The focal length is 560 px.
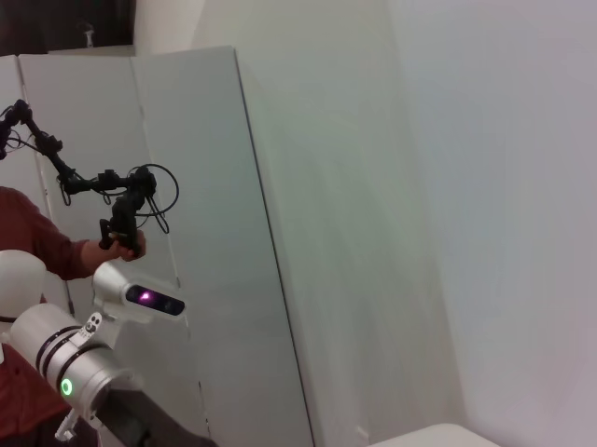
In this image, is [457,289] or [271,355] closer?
[457,289]

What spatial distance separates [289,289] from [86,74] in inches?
42.26

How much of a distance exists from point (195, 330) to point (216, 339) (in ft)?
0.291

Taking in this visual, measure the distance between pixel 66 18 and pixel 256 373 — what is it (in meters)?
4.409

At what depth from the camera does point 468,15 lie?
0.659m

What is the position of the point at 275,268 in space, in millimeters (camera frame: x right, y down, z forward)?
(-113, 168, 2175)

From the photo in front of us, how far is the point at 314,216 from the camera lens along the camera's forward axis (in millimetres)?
1677

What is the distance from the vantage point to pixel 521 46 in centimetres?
58.9

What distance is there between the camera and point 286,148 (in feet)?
5.926

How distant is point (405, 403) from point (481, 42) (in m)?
0.922

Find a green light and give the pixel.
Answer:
[66, 388]

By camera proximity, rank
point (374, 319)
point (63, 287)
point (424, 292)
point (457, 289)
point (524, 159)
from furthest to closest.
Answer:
point (63, 287) > point (374, 319) > point (424, 292) > point (457, 289) > point (524, 159)

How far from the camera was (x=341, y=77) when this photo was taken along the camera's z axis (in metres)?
1.335

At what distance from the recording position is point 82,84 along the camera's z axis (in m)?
2.059

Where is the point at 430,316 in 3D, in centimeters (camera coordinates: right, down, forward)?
(25.1, 18.2, 113.2)

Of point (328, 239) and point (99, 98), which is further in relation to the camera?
point (99, 98)

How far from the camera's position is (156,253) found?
6.933ft

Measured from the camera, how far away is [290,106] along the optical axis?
1708 mm
